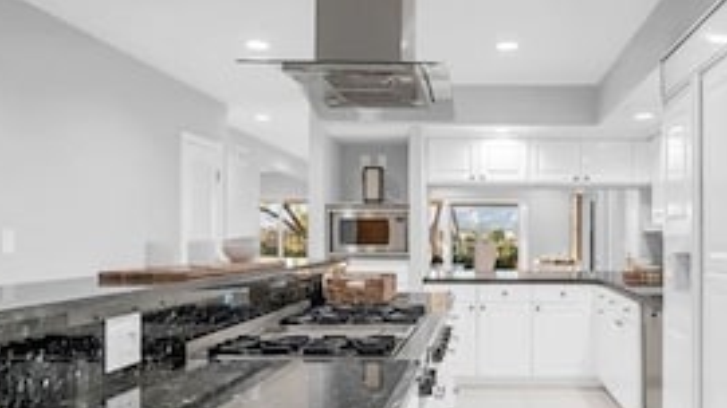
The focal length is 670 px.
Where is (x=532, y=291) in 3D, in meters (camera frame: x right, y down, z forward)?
(1.40, 0.71, 5.28)

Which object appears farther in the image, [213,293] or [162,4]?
[162,4]

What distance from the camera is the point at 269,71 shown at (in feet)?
17.8

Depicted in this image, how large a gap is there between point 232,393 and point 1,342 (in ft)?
1.44

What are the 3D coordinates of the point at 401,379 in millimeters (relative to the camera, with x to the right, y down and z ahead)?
(97, 410, 1549)

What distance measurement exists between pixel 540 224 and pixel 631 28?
2210 millimetres

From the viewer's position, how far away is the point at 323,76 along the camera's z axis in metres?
2.53

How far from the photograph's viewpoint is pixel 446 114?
5.34 m

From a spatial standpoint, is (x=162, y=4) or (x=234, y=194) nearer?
(x=162, y=4)

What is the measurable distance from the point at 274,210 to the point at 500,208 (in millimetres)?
6433

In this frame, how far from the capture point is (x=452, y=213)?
583 cm

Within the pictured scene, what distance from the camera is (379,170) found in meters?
5.94

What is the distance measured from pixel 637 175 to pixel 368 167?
2.33m

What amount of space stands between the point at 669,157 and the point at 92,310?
2.44 metres

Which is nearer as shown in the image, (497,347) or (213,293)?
(213,293)

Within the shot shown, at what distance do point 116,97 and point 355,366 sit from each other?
389cm

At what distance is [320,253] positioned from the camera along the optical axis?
226 inches

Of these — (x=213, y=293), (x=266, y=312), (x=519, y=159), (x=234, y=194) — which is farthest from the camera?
(x=234, y=194)

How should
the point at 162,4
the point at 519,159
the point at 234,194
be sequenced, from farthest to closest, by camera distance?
the point at 234,194, the point at 519,159, the point at 162,4

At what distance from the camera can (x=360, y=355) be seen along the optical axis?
192cm

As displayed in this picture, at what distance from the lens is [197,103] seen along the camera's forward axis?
6.25 m

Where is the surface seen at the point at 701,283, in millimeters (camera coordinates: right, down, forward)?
(1308, 305, 2402)

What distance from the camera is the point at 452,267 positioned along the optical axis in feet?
19.2
